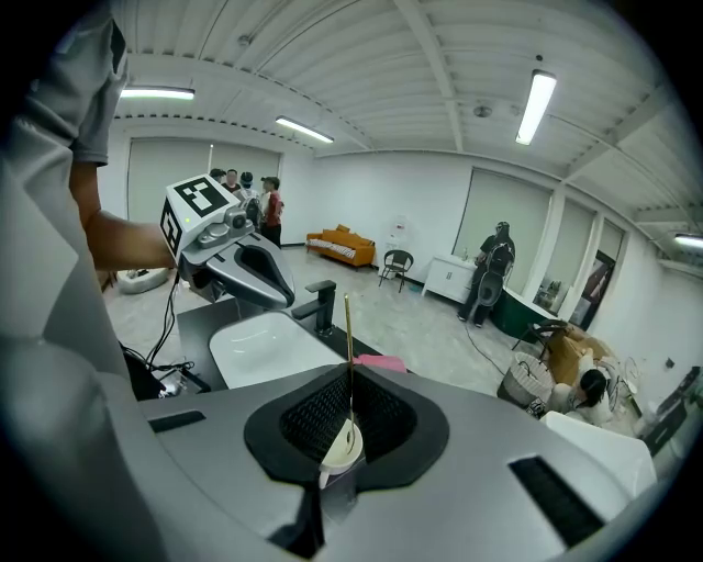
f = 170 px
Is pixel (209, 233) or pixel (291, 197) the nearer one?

pixel (209, 233)

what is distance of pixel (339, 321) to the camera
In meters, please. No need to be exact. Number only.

1.9

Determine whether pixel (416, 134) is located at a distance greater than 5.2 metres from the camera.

no

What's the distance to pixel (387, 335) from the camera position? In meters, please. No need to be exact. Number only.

1.8

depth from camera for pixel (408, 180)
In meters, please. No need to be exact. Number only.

3.0

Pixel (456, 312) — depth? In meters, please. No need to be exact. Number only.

2.5

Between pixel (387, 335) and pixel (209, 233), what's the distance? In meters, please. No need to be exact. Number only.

1.8

